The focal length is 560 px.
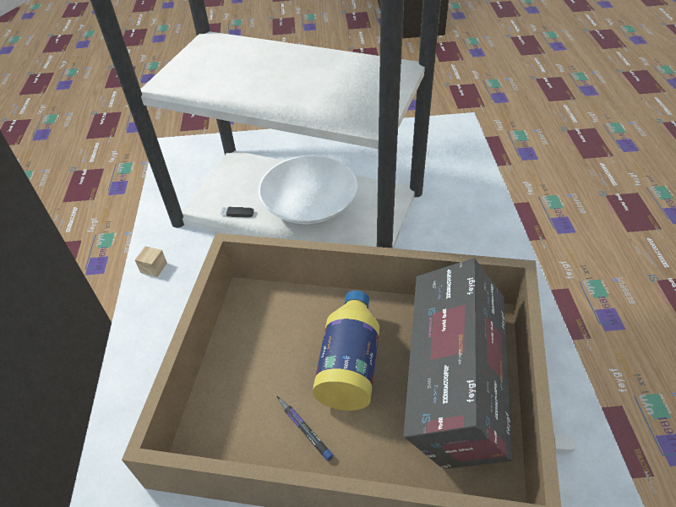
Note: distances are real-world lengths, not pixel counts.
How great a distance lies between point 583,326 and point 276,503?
1.238 m

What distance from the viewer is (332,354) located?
2.008 ft

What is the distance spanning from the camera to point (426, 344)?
0.599 meters

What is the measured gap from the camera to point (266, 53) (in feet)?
2.445

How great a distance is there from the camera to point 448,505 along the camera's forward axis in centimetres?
49.1

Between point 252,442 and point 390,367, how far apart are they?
0.179 m

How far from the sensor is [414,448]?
60.0 centimetres

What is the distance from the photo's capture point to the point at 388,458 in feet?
1.950

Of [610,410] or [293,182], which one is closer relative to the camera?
[293,182]

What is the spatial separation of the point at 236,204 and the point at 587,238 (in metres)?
1.309

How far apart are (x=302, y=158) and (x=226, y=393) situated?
38.6 cm

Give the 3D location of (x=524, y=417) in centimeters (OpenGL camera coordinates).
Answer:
(19.9, -17.5, -60.3)

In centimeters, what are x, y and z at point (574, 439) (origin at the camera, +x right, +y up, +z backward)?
(25.3, -19.9, -60.3)

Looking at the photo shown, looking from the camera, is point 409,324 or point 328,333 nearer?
point 328,333

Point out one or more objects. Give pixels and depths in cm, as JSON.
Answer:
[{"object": "plug", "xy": [237, 211], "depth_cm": 83.5}, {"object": "pen", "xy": [307, 431], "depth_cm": 60.8}, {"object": "cube", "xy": [150, 261], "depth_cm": 76.4}, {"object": "bottle", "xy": [347, 356], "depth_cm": 60.6}]

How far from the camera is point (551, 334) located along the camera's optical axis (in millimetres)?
693

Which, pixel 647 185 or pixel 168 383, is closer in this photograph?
pixel 168 383

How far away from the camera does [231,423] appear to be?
2.058ft
